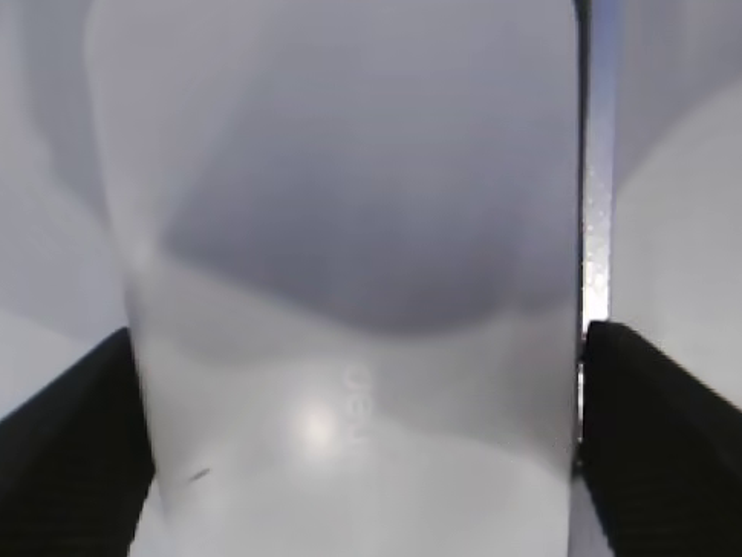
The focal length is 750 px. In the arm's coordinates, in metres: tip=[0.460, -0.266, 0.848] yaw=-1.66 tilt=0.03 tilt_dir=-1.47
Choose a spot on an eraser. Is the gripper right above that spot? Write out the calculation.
Eraser: pixel (343, 259)
Spot straight below the gripper: (368, 371)
Gap right in the image ≈ -0.003 m
Gap up in the image ≈ 0.026 m
Image right, in the arm's axes = (cos(yaw), sin(yaw)) = (cos(-1.66), sin(-1.66)) = (-0.089, -0.996)
Image up, in the arm's axes = (-sin(yaw), cos(yaw)) = (0.996, -0.089)
Move = gap right × image right + gap up × image up = -0.003 × (-0.089, -0.996) + 0.026 × (0.996, -0.089) = (0.026, 0.001) m
Target = tip + move = (0.460, -0.266) + (0.026, 0.001) = (0.486, -0.265) m
Distance to move = √(0.026² + 0.001²) = 0.026 m
Lined up (within 0.02 m)? 0.026 ≥ 0.02, so no
